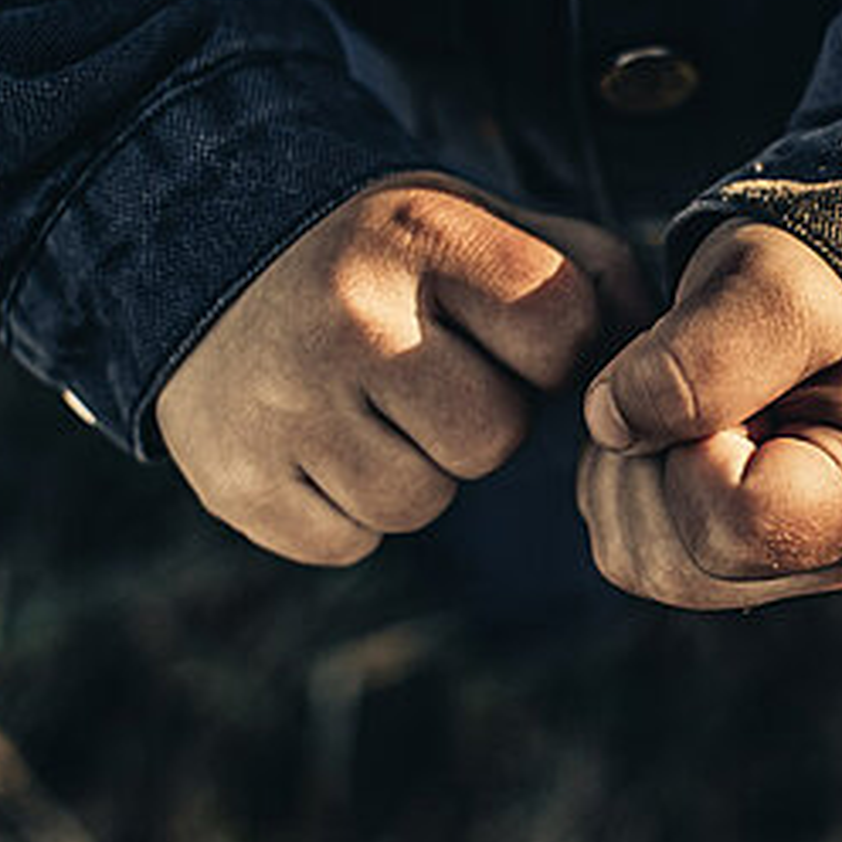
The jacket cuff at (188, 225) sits 0.395 m from the camera.
